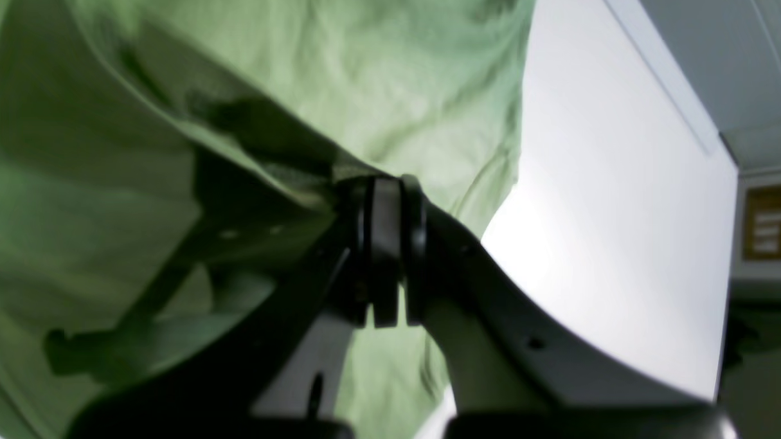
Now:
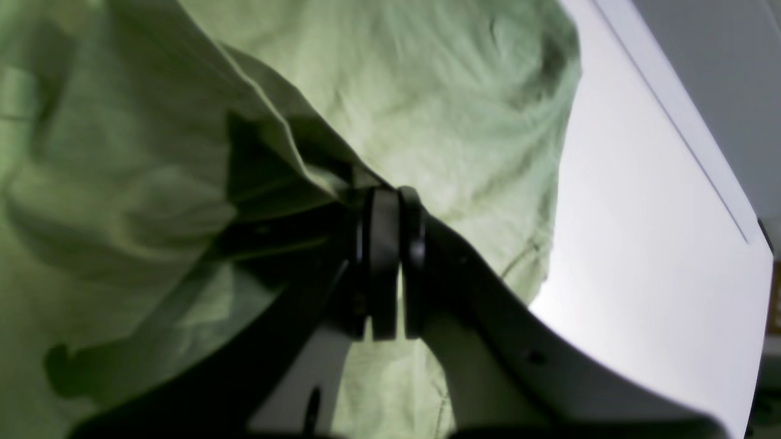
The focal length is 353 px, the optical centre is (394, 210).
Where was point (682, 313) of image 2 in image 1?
[645, 216]
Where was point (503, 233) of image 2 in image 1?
[474, 140]
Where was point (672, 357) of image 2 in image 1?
[637, 253]
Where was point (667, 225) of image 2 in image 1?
[629, 136]
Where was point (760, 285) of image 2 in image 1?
[720, 193]
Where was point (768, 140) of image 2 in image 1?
[723, 51]
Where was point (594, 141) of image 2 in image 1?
[557, 55]
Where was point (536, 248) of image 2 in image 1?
[505, 153]
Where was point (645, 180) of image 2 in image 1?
[607, 93]
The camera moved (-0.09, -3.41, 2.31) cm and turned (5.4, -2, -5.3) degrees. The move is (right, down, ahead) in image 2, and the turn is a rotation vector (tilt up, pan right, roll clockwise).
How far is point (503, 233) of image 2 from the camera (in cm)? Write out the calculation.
Same point in image 1: (474, 140)
Lens distortion: small
Without the rotation = (474, 140) rotated by (-5.4, 2, 5.3) degrees = (491, 182)
Shift in y = 182 − 233 = -51 px
Pixels from centre = 182 − 210 = -28 px
Depth = (focal length × move down − pixels from centre × move ahead) / shift = (353 × (-3.41) − (-28) × 2.31) / (-51) = (-1203.73 − (-64.68)) / (-51) = -1139.05 / (-51) = 22.3 cm
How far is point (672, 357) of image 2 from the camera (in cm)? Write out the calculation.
Same point in image 1: (637, 253)
Lens distortion: small
Without the rotation = (637, 253) rotated by (-5.4, 2, 5.3) degrees = (654, 313)
Shift in y = 313 − 357 = -44 px
Pixels from centre = 313 − 210 = 103 px
Depth = (focal length × move down − pixels from centre × move ahead) / shift = (353 × (-3.41) − 103 × 2.31) / (-44) = (-1203.73 − 237.93) / (-44) = -1441.66 / (-44) = 32.8 cm
